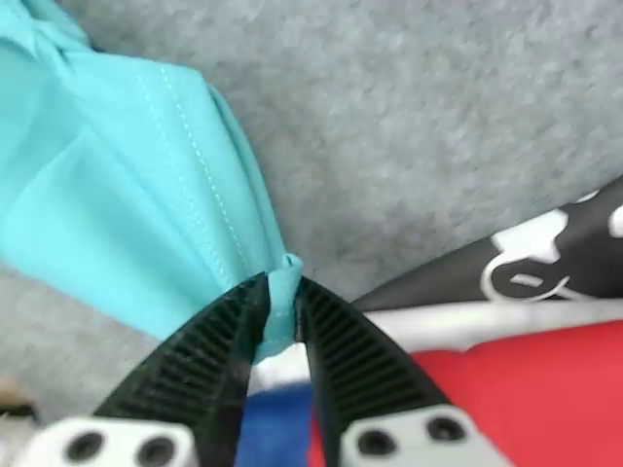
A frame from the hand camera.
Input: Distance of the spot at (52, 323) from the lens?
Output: I'd estimate 0.203 metres.
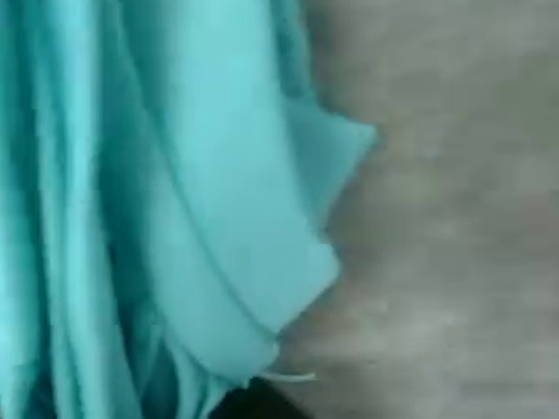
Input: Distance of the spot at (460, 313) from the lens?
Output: I'd estimate 0.130 metres.
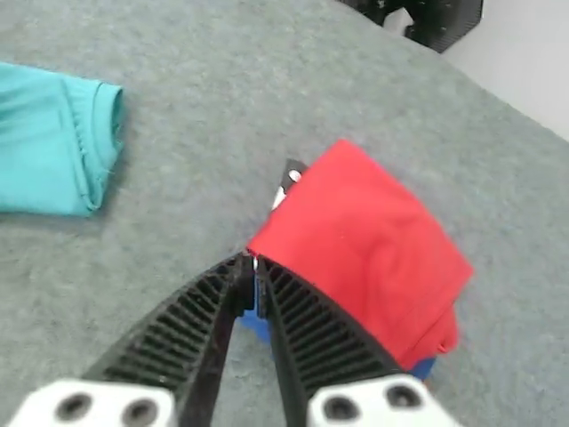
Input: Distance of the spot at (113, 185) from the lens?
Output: I'd estimate 0.338 metres.
